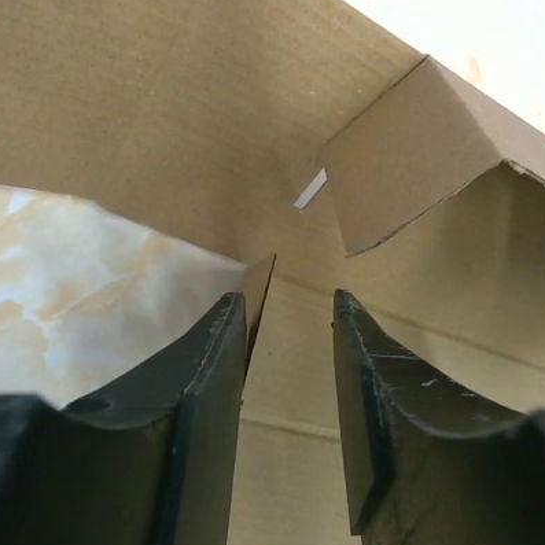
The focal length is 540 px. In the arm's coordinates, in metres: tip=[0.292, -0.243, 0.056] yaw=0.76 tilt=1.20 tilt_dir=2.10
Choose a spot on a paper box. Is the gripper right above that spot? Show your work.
Paper box: pixel (132, 61)
Going straight down, the gripper lands at: (226, 320)
Gap right in the picture ≈ -0.050 m
Gap up in the picture ≈ 0.057 m
Picture right, in the arm's axes = (cos(yaw), sin(yaw)) = (cos(0.76), sin(0.76)) = (0.725, 0.689)
Picture up, in the arm's axes = (-sin(yaw), cos(yaw)) = (-0.689, 0.725)
Move = gap right × picture right + gap up × picture up = -0.050 × (0.725, 0.689) + 0.057 × (-0.689, 0.725) = (-0.076, 0.007) m
Target = tip + move = (0.292, -0.243) + (-0.076, 0.007) = (0.216, -0.236) m
Length of the move = √((-0.076)² + 0.007²) = 0.076 m
Lined up (within 0.02 m)? 0.076 ≥ 0.02, so no
